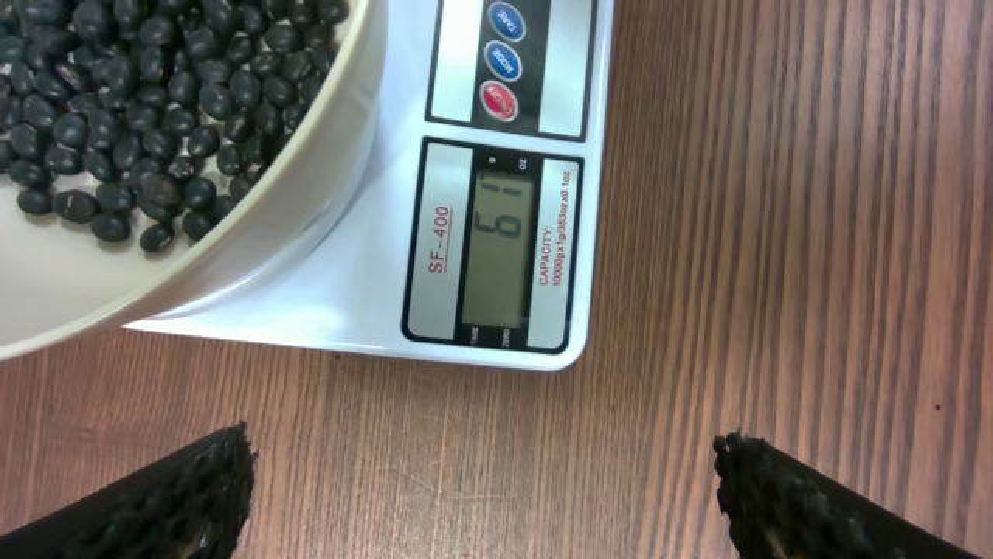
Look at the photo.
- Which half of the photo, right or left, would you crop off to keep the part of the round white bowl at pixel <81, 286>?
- Right.
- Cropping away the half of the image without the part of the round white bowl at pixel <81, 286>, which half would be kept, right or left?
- Left.
